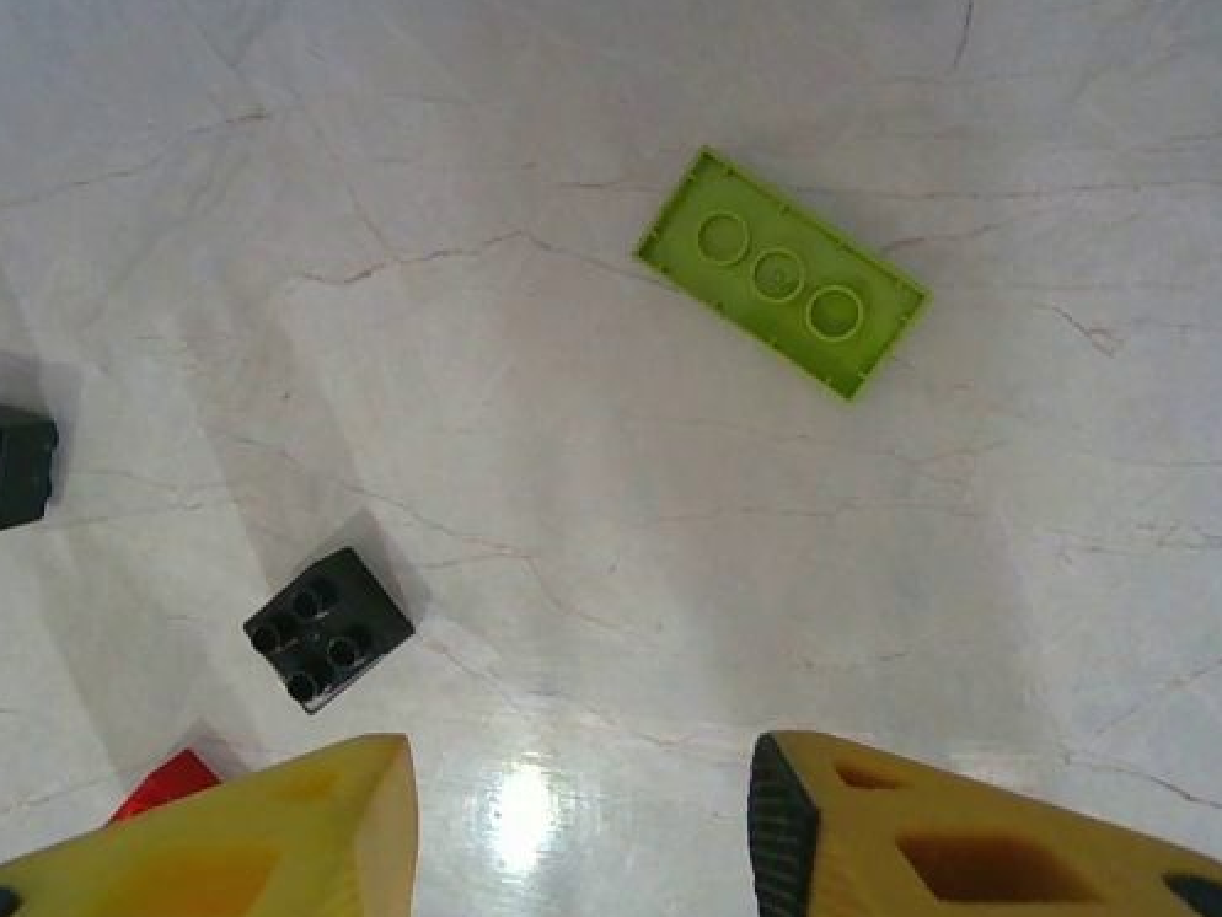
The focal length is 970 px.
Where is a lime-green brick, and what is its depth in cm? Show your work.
Position in the image: (783, 306)
Opposite edges: (666, 198), (891, 348)
Apparent span = √((891 − 666)² + (348 − 198)²) = 270 px
True span ≈ 6.4 cm
Depth = focal length × true span / apparent span = 970 × 6.4 / 270 = 23.0 cm
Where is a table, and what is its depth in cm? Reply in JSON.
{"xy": [1171, 50], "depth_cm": 21.4}
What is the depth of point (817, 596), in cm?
24.5
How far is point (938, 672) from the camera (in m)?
0.240
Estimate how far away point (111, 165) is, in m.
0.281
